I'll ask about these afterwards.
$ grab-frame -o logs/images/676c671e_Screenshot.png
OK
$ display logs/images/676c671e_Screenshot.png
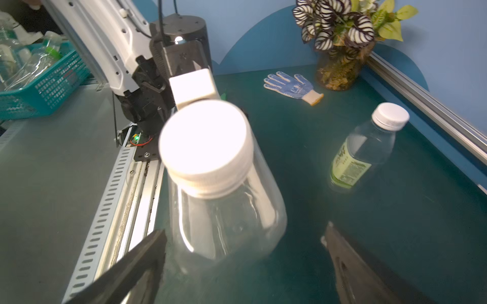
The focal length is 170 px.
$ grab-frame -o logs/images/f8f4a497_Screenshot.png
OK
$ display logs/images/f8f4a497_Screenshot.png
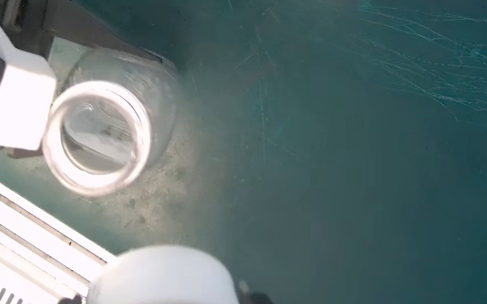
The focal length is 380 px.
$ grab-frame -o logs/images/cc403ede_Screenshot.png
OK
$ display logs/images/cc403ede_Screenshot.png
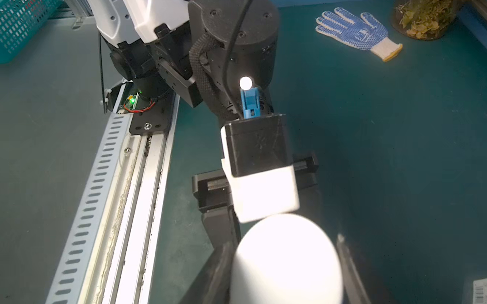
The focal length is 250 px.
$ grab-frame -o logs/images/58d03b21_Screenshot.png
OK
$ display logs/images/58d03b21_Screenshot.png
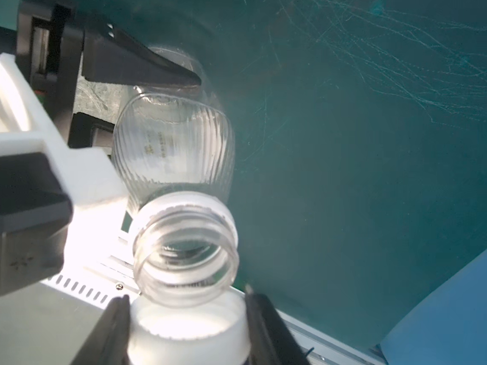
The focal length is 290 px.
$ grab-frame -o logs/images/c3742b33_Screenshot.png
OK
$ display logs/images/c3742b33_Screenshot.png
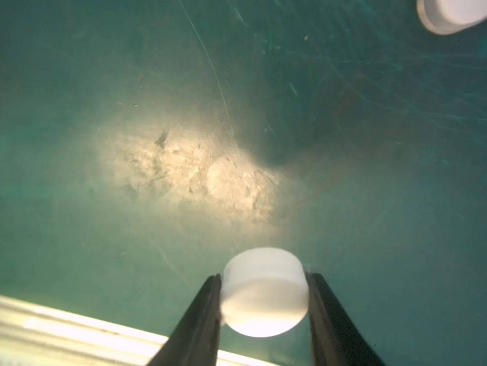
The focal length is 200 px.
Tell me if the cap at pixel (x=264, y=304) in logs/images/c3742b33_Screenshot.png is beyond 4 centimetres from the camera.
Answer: Yes
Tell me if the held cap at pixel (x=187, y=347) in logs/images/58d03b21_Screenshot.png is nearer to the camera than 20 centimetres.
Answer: Yes
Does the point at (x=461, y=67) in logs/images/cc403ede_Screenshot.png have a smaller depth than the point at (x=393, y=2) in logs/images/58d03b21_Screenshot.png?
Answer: No
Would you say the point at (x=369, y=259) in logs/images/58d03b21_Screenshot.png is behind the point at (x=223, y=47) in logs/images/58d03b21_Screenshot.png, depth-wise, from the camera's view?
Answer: Yes
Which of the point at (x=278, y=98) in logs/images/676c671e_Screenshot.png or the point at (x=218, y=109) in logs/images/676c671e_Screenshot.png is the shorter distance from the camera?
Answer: The point at (x=218, y=109) in logs/images/676c671e_Screenshot.png
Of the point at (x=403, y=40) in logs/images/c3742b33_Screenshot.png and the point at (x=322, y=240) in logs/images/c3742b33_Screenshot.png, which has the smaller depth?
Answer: The point at (x=403, y=40) in logs/images/c3742b33_Screenshot.png
